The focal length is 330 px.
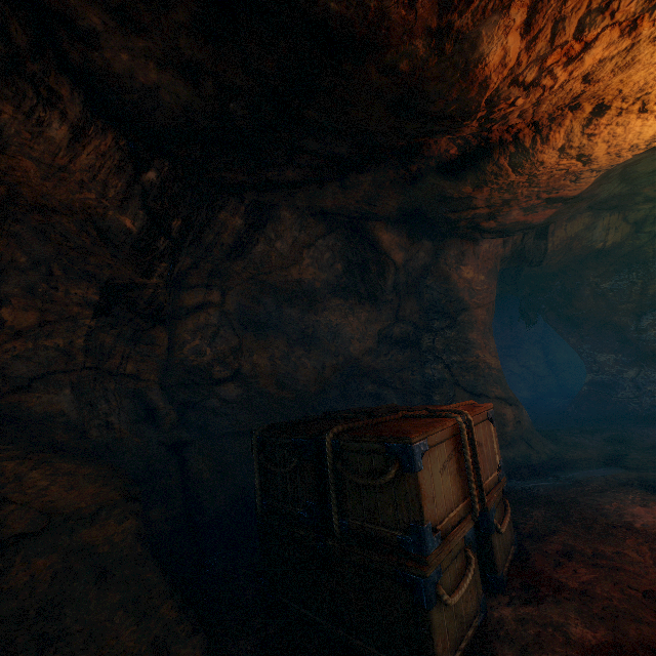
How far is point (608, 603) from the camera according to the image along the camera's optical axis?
290cm

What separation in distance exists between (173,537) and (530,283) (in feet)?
41.2

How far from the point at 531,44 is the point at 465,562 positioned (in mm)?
4199

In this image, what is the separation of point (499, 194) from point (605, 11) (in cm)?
285

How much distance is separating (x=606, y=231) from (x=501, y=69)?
719cm

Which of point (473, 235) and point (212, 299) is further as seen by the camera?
point (473, 235)

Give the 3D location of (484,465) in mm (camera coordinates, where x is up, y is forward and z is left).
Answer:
(-1483, 3529, -1682)

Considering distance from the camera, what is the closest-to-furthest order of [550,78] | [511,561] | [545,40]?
[545,40]
[550,78]
[511,561]

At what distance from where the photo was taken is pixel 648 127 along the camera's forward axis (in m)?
3.78

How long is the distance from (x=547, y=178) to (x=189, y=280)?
5.64 m

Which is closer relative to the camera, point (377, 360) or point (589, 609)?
point (589, 609)

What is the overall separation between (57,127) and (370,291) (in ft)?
18.3

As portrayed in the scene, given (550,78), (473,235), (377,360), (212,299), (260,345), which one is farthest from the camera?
(377,360)

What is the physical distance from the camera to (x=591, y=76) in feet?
9.07

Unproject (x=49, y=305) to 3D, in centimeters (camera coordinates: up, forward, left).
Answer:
(26, 391, 332)

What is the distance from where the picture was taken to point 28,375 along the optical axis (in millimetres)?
3842

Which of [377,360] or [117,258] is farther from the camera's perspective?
[377,360]

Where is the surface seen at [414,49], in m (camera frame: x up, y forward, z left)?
(2.06, 2.43, -0.64)

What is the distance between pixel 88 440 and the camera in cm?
411

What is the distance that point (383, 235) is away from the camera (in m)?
6.73

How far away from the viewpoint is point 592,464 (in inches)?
257

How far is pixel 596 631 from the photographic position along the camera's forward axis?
2.60m

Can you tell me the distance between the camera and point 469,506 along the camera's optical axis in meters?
3.04
